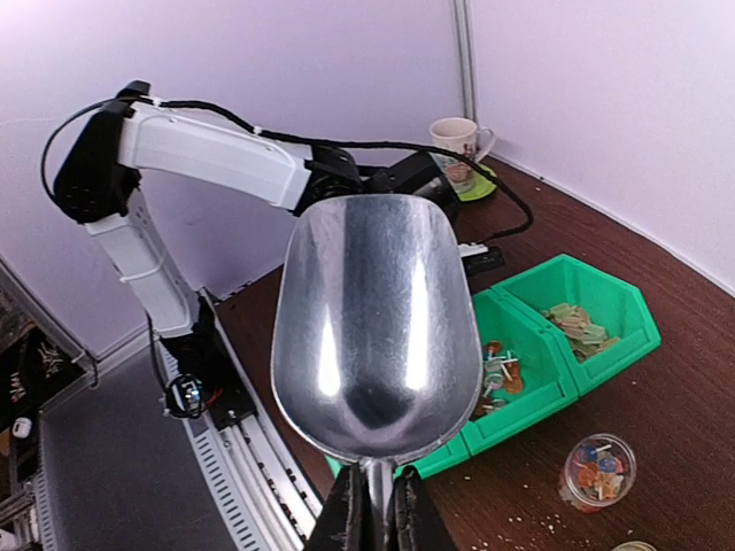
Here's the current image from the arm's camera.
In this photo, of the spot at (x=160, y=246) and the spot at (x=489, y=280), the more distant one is the spot at (x=489, y=280).
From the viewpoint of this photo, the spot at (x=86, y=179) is 0.282 m away.
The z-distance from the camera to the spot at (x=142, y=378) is 0.602 m.
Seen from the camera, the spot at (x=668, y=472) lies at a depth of 0.347 m.
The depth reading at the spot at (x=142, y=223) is 0.366 m.
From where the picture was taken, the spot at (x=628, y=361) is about 0.336 m away.
